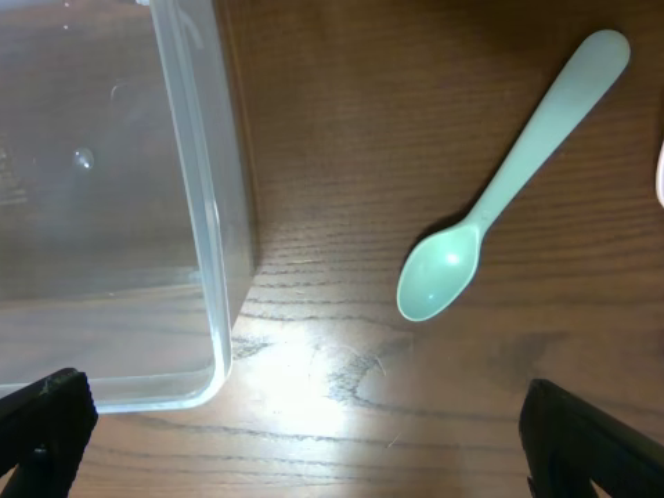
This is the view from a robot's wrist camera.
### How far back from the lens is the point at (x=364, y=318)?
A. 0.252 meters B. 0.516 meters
A. 0.252 meters

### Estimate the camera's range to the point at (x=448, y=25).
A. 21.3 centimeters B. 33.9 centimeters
A. 21.3 centimeters

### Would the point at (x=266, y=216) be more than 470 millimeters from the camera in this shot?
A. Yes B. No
B. No

